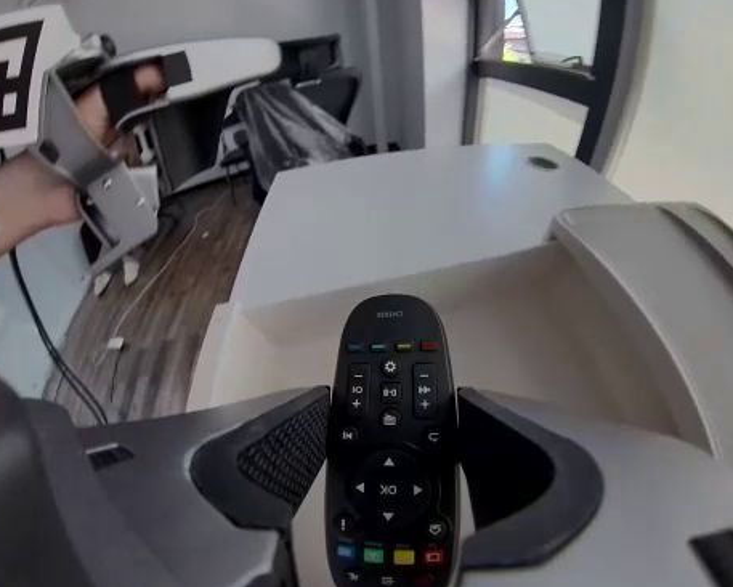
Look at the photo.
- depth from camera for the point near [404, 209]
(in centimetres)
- ~28.8cm
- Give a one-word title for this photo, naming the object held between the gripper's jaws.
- Remote
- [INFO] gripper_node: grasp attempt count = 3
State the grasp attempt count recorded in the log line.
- 3 attempts
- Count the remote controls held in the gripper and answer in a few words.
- One remote control
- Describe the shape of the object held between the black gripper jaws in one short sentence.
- It is long and narrow with a rounded end.
